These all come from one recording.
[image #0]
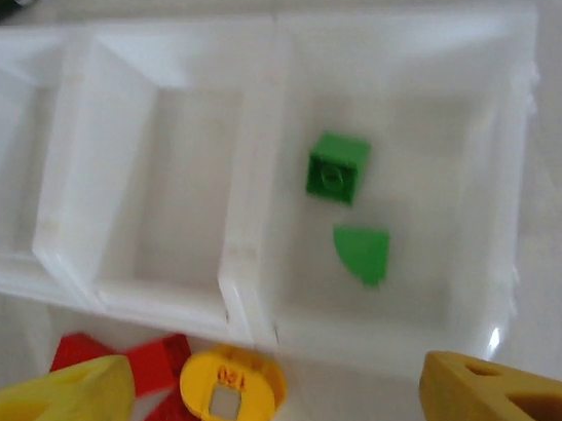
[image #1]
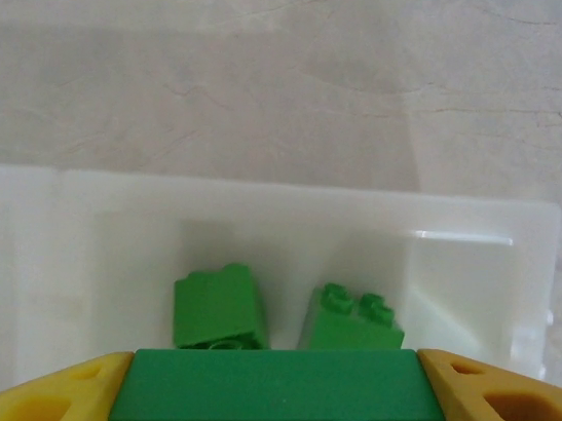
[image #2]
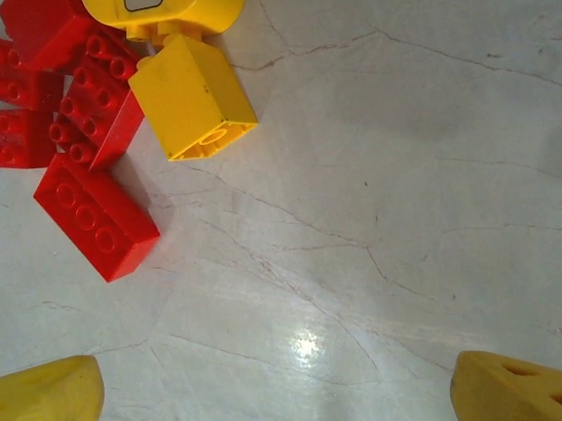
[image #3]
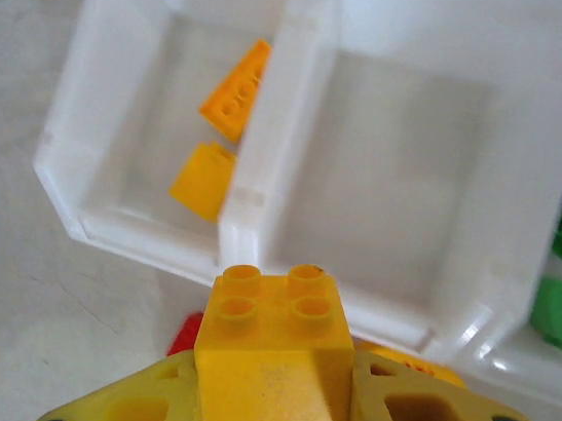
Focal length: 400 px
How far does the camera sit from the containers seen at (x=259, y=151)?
~0.196 meters
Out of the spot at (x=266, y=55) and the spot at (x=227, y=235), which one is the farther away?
the spot at (x=266, y=55)
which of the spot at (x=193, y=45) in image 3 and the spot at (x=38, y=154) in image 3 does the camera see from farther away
the spot at (x=193, y=45) in image 3
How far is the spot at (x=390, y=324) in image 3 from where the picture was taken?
~0.213 meters
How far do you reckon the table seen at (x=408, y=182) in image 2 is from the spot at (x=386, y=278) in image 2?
~0.042 meters
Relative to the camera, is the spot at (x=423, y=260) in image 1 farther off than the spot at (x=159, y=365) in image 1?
yes
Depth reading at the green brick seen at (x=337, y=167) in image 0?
~0.247 meters
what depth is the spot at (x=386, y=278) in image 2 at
~0.173 meters
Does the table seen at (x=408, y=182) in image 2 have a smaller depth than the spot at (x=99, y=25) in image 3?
yes
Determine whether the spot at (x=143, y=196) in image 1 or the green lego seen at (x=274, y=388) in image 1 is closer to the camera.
the green lego seen at (x=274, y=388) in image 1
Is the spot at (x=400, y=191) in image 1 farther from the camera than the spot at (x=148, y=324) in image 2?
no
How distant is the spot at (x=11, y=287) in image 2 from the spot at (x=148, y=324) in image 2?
~0.115 meters
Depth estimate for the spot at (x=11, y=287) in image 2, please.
~0.266 meters
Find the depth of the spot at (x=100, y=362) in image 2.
~0.246 meters
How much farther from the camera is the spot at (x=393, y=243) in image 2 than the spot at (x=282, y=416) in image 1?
0.102 meters
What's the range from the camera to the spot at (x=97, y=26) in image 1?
~0.173 meters
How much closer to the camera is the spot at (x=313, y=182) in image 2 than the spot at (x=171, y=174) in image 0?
0.123 meters
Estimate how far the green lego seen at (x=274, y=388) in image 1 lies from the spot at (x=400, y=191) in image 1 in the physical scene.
~0.119 meters
